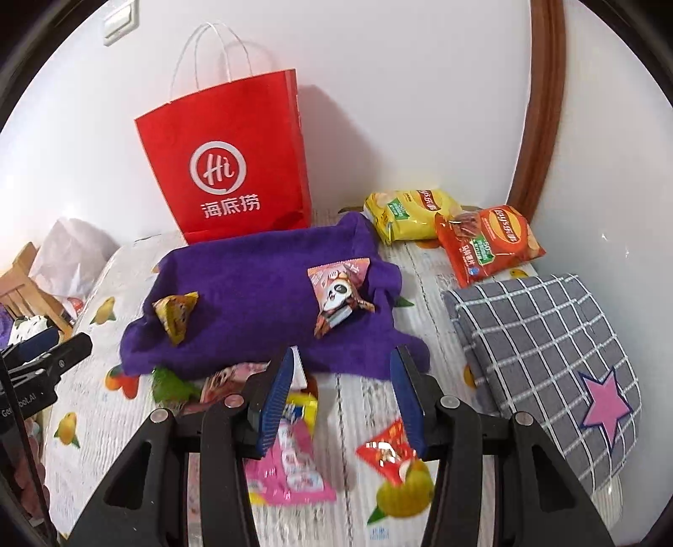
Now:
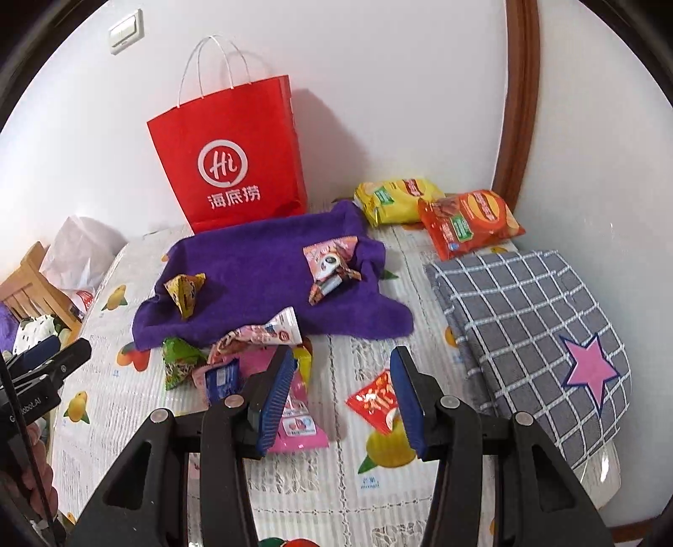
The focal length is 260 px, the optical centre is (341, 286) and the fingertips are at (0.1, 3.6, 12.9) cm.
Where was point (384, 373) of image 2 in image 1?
[398, 421]
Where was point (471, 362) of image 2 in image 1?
[491, 406]
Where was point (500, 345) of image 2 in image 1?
[522, 388]
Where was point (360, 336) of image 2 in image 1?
[371, 376]
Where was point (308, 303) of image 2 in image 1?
[313, 336]
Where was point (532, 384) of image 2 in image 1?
[551, 429]
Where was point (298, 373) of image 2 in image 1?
[302, 420]
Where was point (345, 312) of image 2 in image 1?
[355, 349]
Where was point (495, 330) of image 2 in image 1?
[517, 370]
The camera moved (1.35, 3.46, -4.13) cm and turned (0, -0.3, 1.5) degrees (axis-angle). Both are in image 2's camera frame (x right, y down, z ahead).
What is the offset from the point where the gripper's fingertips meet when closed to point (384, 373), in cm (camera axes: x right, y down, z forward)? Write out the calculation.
Match in image 1: (398, 421)
Lens distortion: too large to triangulate
Estimated depth ≈ 26.0 cm
Right of the camera ≈ 4.5 cm
Down from the camera ≈ 9.2 cm
Offset = (right, down, depth) - fingertips = (4.5, 9.2, 26.0) - (0.1, 3.6, 12.9) = (4.4, 5.6, 13.1) cm
Between the fingers? no
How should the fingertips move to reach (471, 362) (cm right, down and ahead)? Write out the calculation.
Match in image 1: (491, 406)
Lens distortion: too large to triangulate
Estimated depth ≈ 25.4 cm
Right of the camera ≈ 14.5 cm
Down from the camera ≈ 8.5 cm
Offset = (right, down, depth) - fingertips = (14.5, 8.5, 25.4) - (0.1, 3.6, 12.9) = (14.4, 4.9, 12.5) cm
Between the fingers? no
